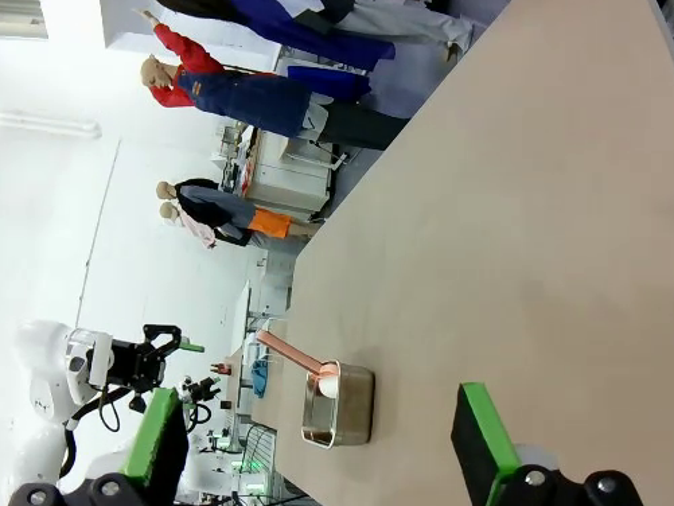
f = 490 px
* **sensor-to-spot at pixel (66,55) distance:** 3.6 m.
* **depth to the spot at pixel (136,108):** 4.2 m.
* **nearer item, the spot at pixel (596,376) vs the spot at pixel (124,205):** The spot at pixel (596,376).
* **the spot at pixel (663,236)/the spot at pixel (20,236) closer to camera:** The spot at pixel (663,236).
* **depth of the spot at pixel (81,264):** 4.5 m.
